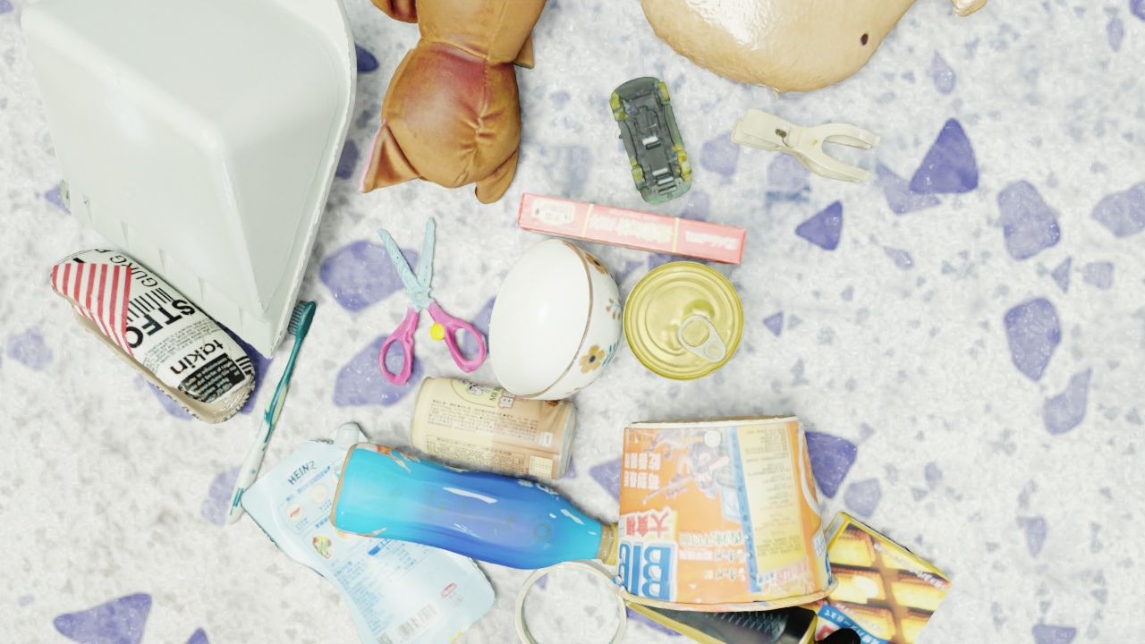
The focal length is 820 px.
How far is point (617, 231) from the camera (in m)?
0.569
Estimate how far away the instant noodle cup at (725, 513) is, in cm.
55.6
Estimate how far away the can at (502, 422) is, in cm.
60.6
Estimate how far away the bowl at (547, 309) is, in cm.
58.6
